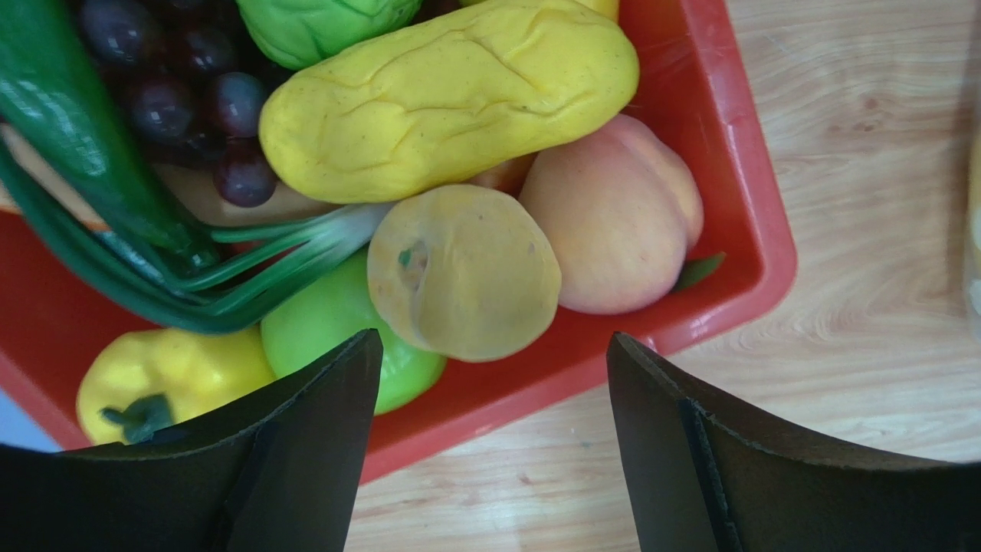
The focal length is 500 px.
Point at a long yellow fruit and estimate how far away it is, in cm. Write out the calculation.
Position in the image: (495, 81)
Endpoints: (268, 160), (627, 39)
Size in the image = √((627 − 268)² + (160 − 39)²) = 379 px
True size ≈ 11.7 cm
Distance = focal length × true size ÷ size in the image = 500 × 11.7 ÷ 379 = 15.4 cm
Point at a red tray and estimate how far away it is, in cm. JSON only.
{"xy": [693, 102], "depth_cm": 16.9}
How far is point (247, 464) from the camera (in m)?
0.069
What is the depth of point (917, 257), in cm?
26.4
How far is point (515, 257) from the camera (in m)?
0.150
